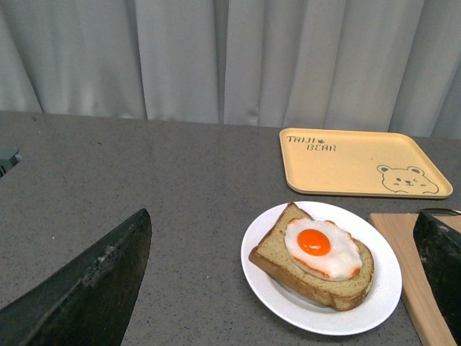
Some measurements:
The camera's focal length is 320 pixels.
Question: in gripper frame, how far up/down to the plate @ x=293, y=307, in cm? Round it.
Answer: down: 24

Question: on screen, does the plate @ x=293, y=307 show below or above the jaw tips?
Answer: below

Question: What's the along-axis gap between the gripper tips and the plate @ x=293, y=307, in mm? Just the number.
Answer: 141

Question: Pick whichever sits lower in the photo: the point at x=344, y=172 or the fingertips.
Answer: the fingertips

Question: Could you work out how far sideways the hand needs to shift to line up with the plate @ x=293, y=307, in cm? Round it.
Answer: right: 4

